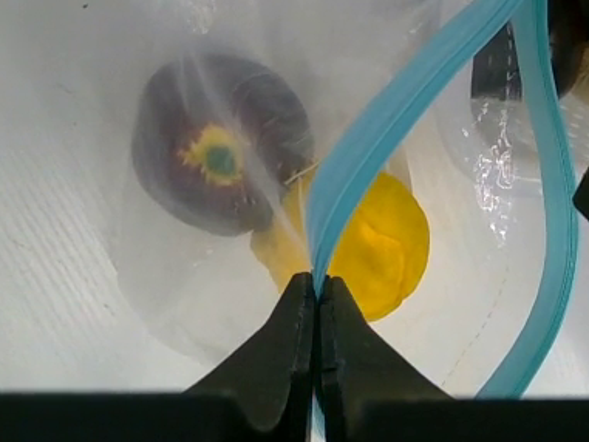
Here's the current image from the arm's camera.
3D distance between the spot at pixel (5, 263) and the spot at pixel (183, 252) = 8.4 cm
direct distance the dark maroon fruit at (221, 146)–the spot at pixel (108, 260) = 8.0 cm
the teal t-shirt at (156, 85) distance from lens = Not visible
